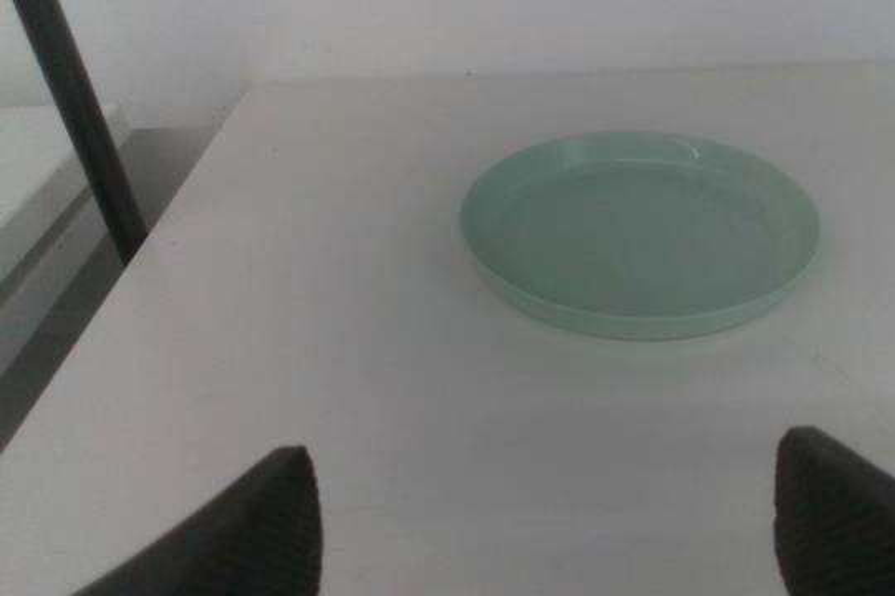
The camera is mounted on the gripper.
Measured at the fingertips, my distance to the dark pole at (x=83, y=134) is 37 cm.
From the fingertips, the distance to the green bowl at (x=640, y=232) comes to 31 cm.
